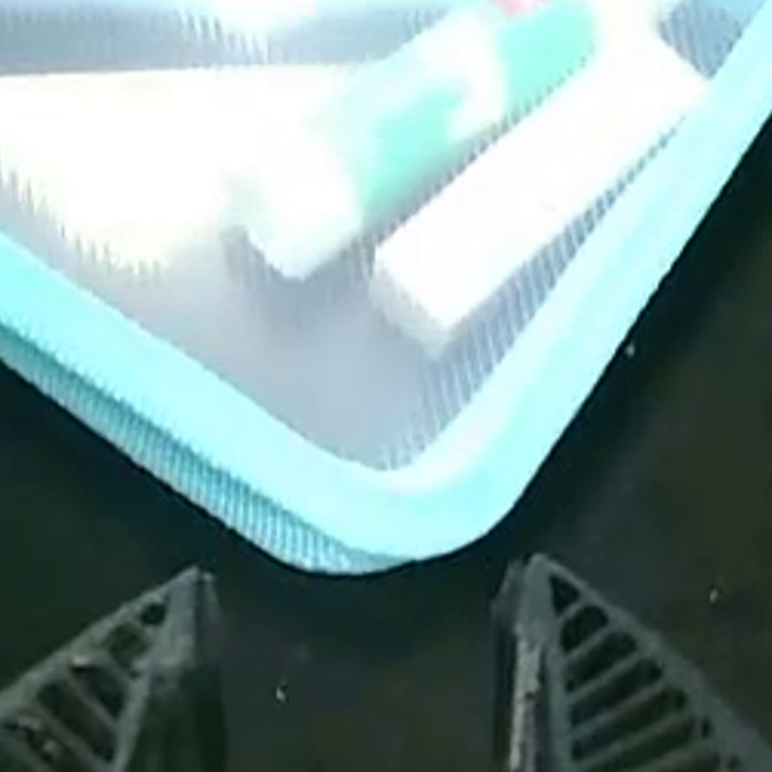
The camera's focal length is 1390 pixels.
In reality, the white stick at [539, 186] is 2 centimeters wide.
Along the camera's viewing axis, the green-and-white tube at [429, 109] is 23 centimeters out.
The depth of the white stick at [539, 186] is 23 centimeters.
